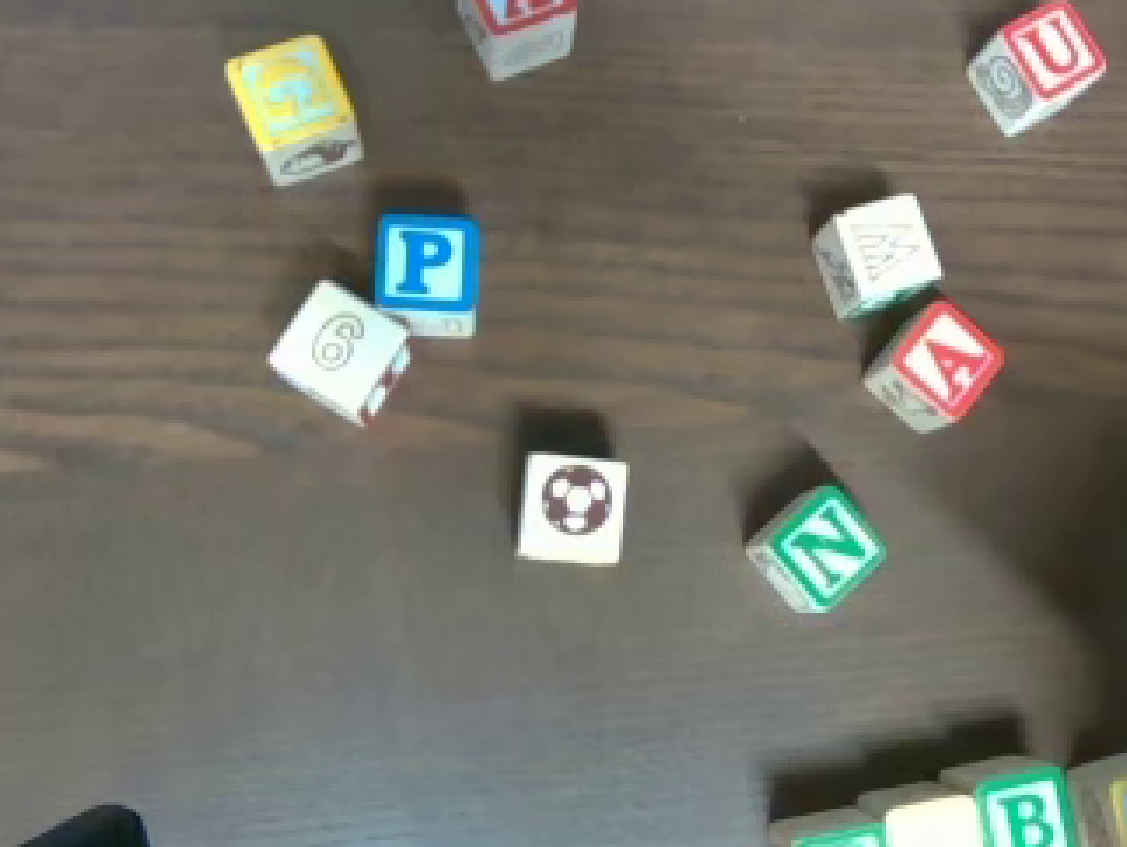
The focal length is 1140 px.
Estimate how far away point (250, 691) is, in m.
0.34
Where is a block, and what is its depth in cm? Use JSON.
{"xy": [288, 92], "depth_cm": 33.9}
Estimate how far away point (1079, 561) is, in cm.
40.1
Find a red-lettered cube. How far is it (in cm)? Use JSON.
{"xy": [936, 372], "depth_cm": 36.7}
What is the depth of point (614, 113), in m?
0.39
